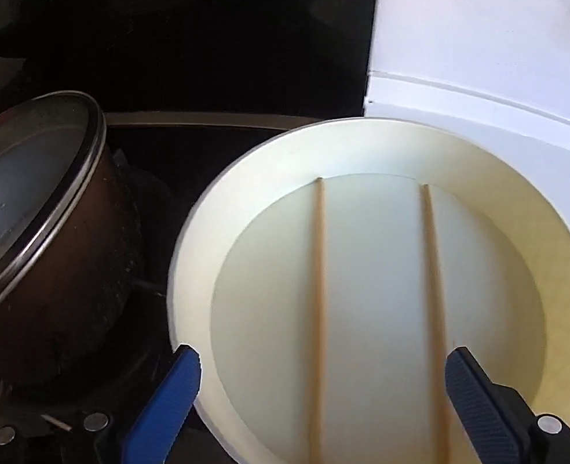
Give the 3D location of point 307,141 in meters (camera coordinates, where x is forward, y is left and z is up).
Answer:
(0.277, -0.017, 0.072)

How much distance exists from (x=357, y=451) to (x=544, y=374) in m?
0.150

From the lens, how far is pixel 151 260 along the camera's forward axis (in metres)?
0.238

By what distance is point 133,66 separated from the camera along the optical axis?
37.7cm

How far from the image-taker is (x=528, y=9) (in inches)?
10.79

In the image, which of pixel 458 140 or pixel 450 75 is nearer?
pixel 458 140

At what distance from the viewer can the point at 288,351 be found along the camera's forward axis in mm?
223

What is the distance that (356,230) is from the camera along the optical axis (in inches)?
10.94

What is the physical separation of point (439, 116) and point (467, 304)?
27.5 centimetres

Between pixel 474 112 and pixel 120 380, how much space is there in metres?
0.473

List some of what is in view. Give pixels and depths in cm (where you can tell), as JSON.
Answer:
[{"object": "round white bowl", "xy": [382, 126], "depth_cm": 27.7}, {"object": "lidded dark pot", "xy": [5, 239]}]

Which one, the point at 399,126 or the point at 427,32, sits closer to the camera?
the point at 399,126

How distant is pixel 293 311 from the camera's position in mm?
240

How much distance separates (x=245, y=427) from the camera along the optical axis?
19.2cm

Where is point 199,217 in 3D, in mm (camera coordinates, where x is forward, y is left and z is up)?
(227, 56, 10)

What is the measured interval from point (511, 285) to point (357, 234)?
0.135m

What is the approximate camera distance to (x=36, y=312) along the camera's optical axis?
140 mm

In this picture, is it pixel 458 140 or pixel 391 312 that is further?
pixel 458 140
